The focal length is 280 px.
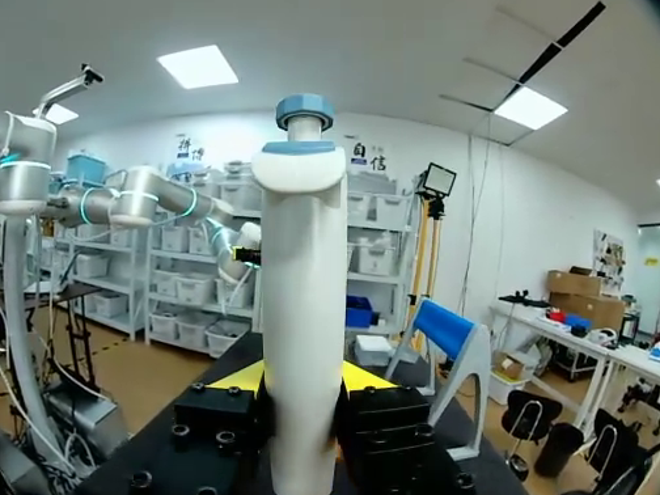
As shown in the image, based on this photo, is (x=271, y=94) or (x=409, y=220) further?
(x=271, y=94)

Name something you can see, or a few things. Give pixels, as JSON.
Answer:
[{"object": "pipette", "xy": [301, 286]}]

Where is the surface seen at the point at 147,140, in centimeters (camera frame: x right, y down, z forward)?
(-227.7, -141.2, 276.9)

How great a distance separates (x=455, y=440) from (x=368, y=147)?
2.720 meters

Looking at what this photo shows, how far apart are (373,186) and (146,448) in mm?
2712

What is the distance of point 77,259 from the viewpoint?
7.289ft

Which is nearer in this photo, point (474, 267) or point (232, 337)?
point (232, 337)

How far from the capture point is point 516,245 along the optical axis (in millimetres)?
2701

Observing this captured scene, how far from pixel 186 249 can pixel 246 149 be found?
1.237 m

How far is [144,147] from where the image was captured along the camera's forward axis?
9.078 feet

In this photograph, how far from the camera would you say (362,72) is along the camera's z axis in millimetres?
2004

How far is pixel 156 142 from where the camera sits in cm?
276.5

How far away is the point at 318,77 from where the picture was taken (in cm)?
215.0

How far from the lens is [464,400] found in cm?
188.5

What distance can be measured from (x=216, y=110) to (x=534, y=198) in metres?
3.976

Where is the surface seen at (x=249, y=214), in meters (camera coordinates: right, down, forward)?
(-0.661, -0.282, 2.208)

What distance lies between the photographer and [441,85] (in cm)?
197.6

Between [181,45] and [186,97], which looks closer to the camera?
[181,45]
